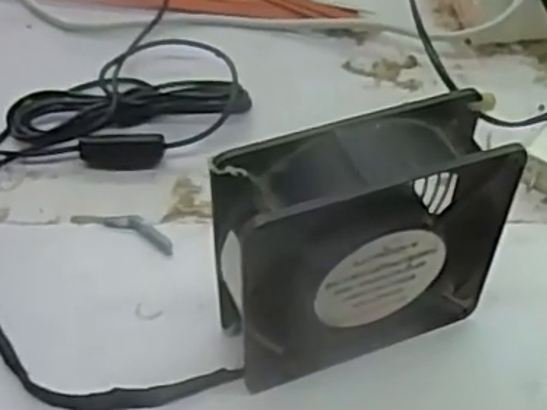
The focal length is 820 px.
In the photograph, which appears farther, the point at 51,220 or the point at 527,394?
the point at 51,220

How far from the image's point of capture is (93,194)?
451 mm

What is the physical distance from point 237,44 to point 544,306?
0.26 meters

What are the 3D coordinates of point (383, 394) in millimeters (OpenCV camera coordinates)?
(51, 88, 377)

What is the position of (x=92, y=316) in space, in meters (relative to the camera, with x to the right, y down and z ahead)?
(-0.087, 0.053, 0.397)

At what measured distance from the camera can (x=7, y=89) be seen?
0.51 metres

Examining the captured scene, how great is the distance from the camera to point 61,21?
55.1 centimetres

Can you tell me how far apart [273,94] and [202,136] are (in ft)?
0.22

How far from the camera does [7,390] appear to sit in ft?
1.22

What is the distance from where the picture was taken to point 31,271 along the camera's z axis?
1.361 ft

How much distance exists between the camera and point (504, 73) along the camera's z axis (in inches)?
20.69

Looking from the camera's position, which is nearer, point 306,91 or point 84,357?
point 84,357

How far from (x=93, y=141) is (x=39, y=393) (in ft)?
0.49

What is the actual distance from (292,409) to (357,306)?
2.38 inches

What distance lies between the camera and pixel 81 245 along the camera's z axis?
426 mm

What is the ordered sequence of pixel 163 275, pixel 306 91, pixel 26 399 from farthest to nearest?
pixel 306 91 → pixel 163 275 → pixel 26 399

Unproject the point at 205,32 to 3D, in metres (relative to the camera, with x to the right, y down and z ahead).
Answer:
(-0.044, -0.113, 0.537)

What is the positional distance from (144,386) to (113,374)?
0.64 inches

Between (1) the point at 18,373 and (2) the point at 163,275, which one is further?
(2) the point at 163,275

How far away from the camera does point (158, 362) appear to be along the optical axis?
38.0 centimetres

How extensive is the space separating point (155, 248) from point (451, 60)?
23.5cm

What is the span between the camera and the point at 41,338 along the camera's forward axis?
1.270 ft

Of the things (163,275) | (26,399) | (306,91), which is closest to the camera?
(26,399)
